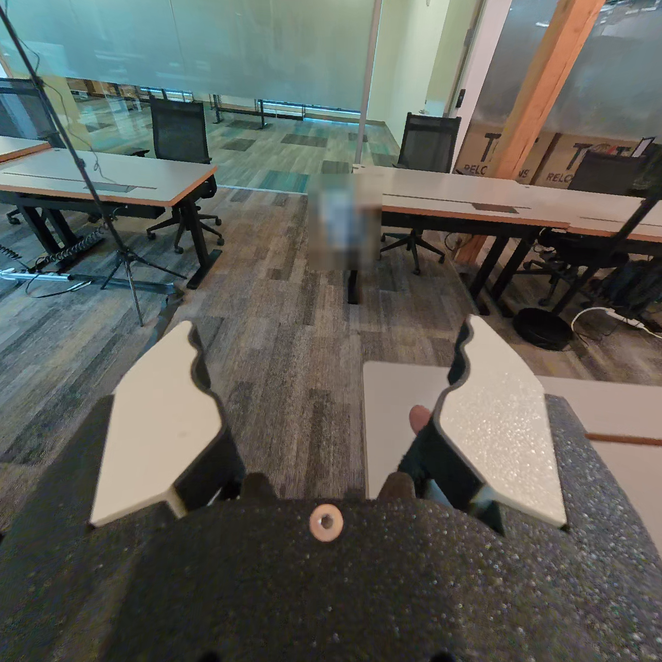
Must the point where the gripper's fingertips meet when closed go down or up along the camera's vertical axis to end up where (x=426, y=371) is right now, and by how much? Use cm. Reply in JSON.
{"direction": "down", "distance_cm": 11.8}

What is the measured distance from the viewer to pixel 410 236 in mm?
2559

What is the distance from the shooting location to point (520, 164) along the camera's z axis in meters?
2.13

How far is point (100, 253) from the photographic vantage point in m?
2.33

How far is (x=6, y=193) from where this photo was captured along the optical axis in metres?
1.62

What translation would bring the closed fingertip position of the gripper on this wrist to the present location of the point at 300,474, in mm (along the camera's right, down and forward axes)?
(-137, 651, 1099)

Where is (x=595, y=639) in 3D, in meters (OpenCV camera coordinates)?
(0.038, 0.044, 0.040)

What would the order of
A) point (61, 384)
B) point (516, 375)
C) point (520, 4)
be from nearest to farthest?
point (516, 375) < point (61, 384) < point (520, 4)

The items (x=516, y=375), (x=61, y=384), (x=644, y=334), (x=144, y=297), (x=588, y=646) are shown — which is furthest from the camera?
(x=644, y=334)

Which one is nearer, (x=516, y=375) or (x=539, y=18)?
(x=516, y=375)

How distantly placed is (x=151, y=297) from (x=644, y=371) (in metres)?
3.47

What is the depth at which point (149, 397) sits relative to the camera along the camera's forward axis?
0.263 ft

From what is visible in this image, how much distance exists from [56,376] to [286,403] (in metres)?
1.24

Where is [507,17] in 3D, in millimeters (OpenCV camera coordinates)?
(1598, -2833, 2512)

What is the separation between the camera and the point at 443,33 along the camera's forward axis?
3.23 metres

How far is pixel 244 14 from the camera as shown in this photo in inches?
102.17

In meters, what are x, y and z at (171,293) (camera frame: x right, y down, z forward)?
(-1.148, -0.271, 1.995)

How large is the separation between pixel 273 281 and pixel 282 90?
227.4 centimetres

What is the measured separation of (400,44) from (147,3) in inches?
105.48

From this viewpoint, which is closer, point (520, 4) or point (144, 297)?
point (144, 297)

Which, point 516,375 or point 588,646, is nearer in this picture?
point 588,646

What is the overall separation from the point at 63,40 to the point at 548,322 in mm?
5161

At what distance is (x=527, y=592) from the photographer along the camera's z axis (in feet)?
0.14

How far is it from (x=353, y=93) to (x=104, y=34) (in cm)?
249.7

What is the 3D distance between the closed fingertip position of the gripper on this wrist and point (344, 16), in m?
3.80

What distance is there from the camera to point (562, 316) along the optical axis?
2.25m

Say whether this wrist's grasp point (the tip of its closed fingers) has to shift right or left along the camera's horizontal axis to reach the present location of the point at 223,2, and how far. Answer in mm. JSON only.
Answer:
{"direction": "left", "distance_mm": 986}
